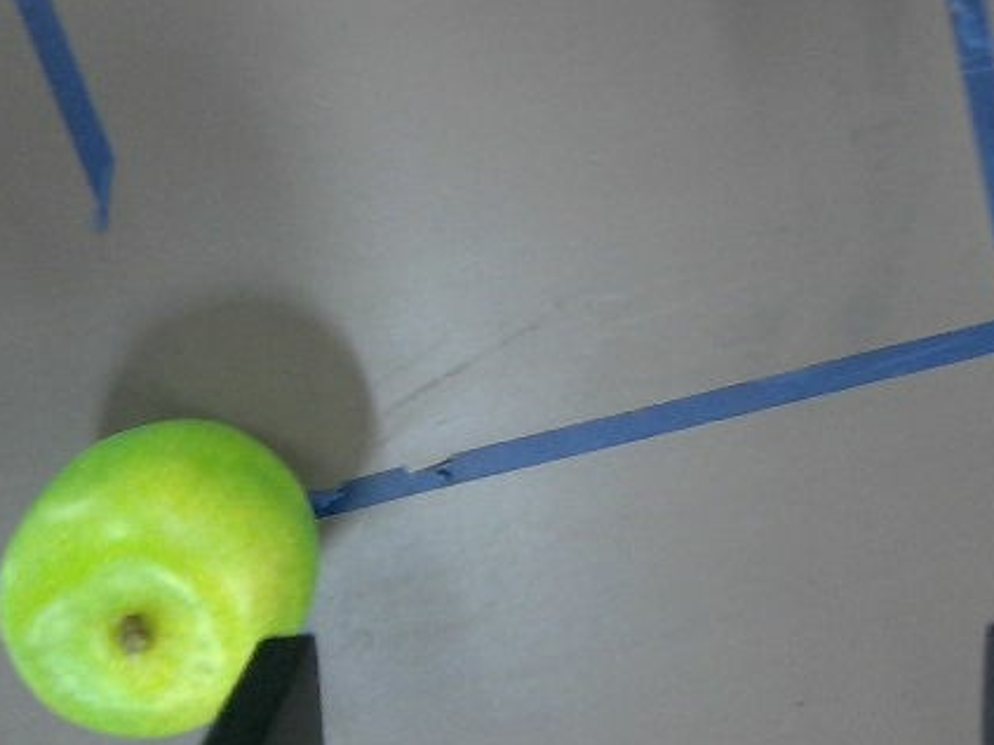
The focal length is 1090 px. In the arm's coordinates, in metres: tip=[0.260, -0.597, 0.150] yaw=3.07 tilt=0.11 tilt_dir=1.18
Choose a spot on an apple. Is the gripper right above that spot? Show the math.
Apple: at (165, 553)
Going straight down, the gripper lands at: (624, 341)
Error right in the image ≈ -0.117 m
Error up in the image ≈ -0.037 m
Image right, in the arm's axes = (cos(yaw), sin(yaw)) = (cos(3.07), sin(3.07)) = (-0.997, 0.072)
Image up, in the arm's axes = (-sin(yaw), cos(yaw)) = (-0.072, -0.997)
Move = error right × image right + error up × image up = -0.117 × (-0.997, 0.072) + (-0.037) × (-0.072, -0.997) = (0.119, 0.028) m
Target = tip + move = (0.260, -0.597) + (0.119, 0.028) = (0.379, -0.569) m
Length of the move = √(0.119² + 0.028²) = 0.122 m
Lined up (within 0.02 m)? 0.122 ≥ 0.02, so no
